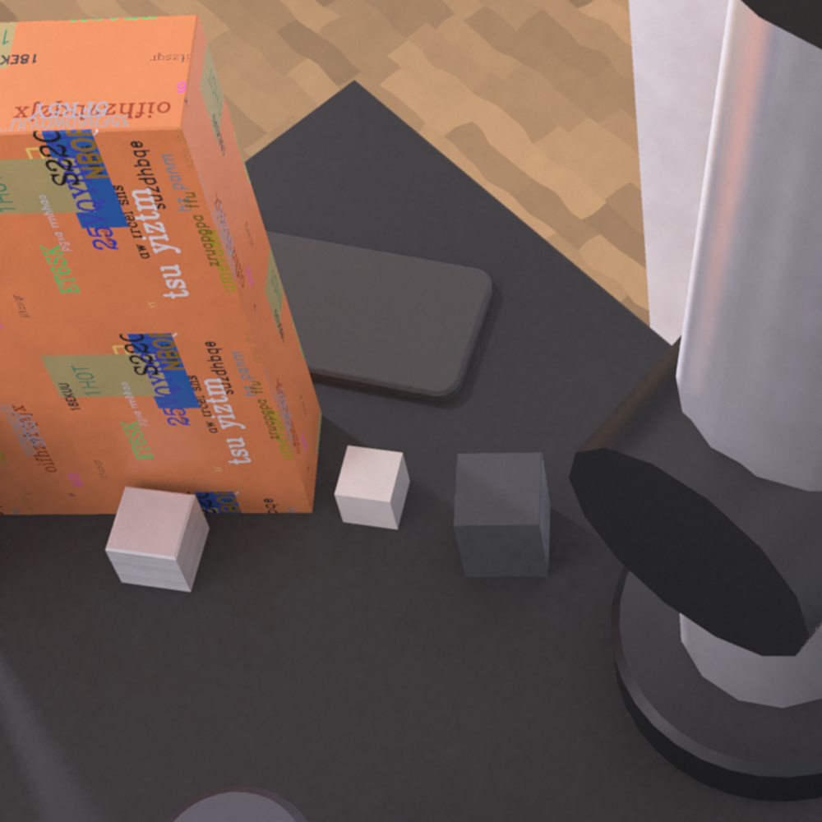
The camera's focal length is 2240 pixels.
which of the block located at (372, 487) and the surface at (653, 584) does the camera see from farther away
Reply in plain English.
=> Looks like the block located at (372, 487).
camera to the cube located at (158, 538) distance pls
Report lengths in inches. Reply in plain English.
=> It's roughly 39.9 inches from the lens.
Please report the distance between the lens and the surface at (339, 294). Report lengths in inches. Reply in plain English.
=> Depth: 43.4 inches.
